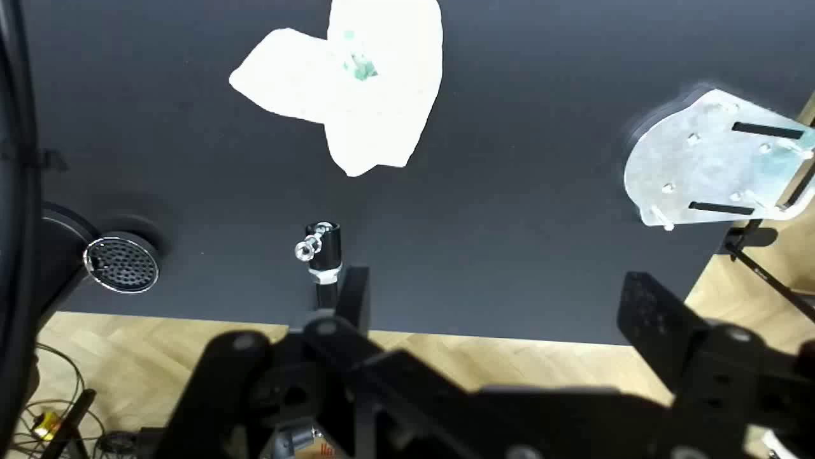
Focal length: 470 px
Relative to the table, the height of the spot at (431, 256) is 0.0 cm.
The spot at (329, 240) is 19.9 cm above the table.
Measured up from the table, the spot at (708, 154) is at 3.0 cm.
